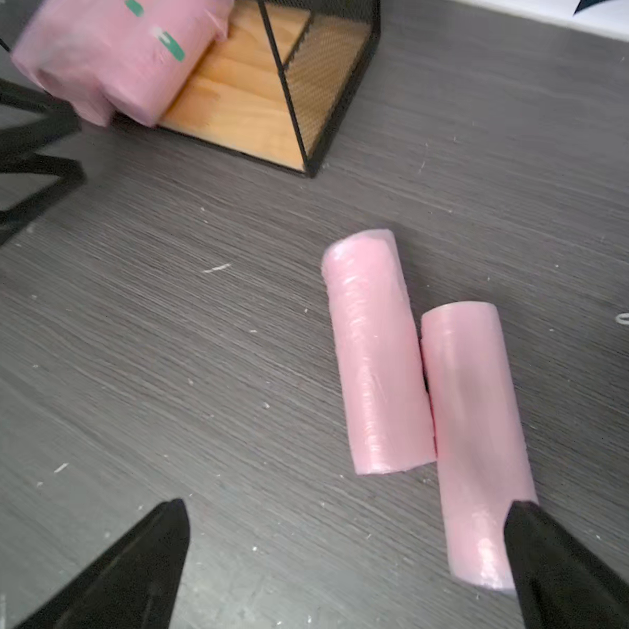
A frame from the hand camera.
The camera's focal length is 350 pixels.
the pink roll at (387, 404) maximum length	13.5 centimeters.
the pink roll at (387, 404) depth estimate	19.8 centimeters.
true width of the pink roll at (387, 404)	5.0 centimeters.
